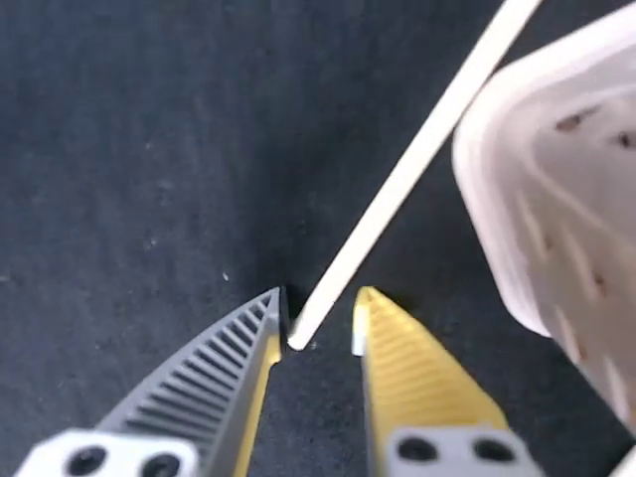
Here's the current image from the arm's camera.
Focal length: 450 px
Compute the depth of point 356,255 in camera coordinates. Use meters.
Roughly 0.131 meters
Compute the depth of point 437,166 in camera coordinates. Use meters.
Roughly 0.122 meters
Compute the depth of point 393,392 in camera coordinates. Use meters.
Roughly 0.092 meters
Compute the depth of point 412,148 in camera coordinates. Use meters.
Roughly 0.121 meters
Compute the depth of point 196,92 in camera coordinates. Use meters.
Roughly 0.119 meters
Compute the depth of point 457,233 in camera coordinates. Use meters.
Roughly 0.128 meters
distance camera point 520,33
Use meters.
Roughly 0.111 meters
